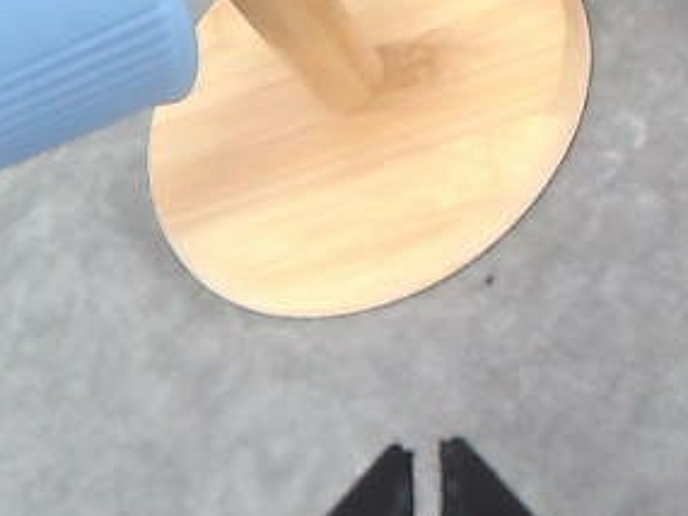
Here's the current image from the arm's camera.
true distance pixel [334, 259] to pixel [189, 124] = 8 centimetres
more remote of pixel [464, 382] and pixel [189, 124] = pixel [189, 124]
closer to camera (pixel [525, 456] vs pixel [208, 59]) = pixel [525, 456]
